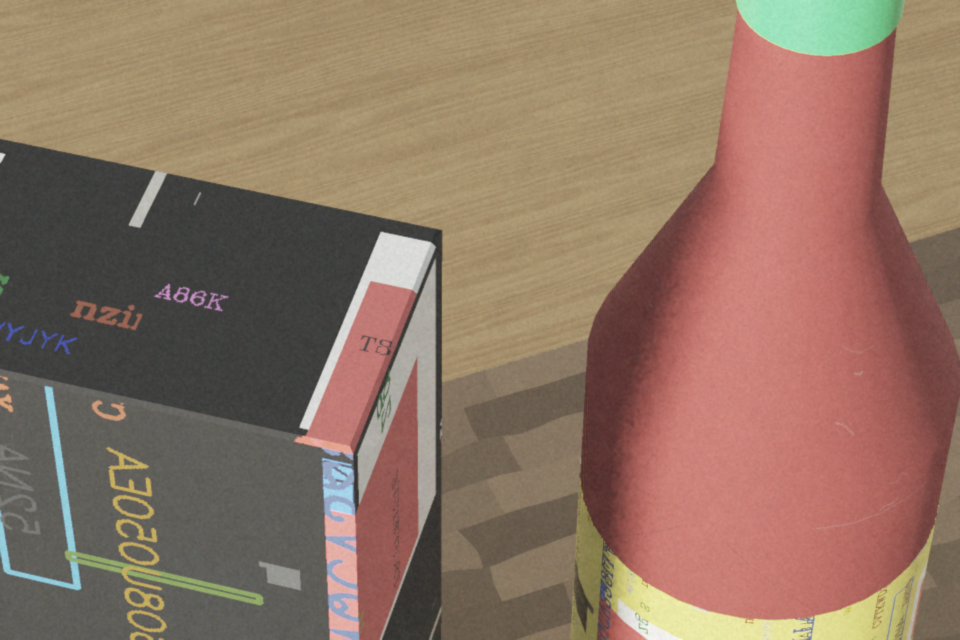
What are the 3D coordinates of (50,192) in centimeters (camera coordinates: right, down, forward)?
(-7.2, -2.1, 50.2)

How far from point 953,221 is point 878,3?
172.5 centimetres

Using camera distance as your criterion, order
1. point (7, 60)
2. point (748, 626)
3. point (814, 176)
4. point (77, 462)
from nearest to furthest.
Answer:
point (77, 462) → point (814, 176) → point (748, 626) → point (7, 60)

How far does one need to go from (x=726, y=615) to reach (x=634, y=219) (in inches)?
63.66

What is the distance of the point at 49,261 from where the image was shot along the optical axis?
0.492 meters

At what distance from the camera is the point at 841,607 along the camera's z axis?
1.998ft

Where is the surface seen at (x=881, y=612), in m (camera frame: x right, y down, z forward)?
(0.083, 0.061, 0.620)

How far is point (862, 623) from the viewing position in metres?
0.617

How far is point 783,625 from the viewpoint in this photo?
609 mm

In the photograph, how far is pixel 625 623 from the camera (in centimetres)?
62.9

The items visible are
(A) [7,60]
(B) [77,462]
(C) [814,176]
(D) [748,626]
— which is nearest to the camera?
(B) [77,462]

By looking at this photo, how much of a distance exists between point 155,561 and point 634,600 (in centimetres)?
14.9

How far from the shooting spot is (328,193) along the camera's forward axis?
7.326 feet

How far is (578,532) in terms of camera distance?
0.642 m

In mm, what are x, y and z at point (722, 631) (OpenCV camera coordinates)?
(50, 64, 612)

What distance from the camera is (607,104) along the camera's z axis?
2.301 m

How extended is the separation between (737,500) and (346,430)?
0.443 ft

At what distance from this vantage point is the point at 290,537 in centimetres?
48.6

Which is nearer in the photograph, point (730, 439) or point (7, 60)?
point (730, 439)

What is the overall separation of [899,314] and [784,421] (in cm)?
3.0

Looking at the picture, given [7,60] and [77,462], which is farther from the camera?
[7,60]
